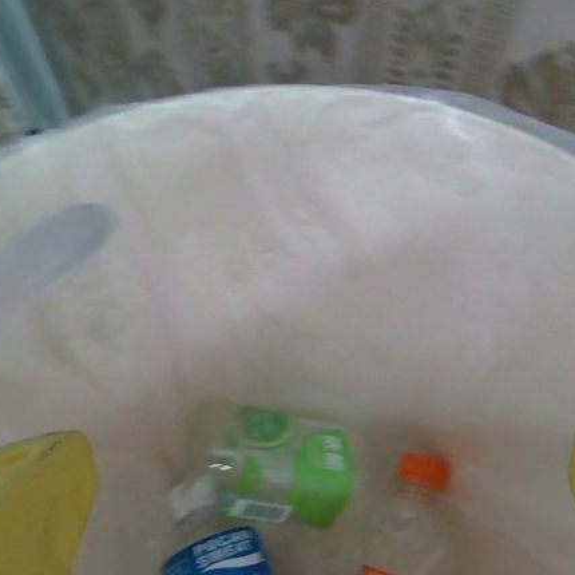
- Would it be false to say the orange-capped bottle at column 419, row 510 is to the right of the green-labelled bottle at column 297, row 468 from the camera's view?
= no
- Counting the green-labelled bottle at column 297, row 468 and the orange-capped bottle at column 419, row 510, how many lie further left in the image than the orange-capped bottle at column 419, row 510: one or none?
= one
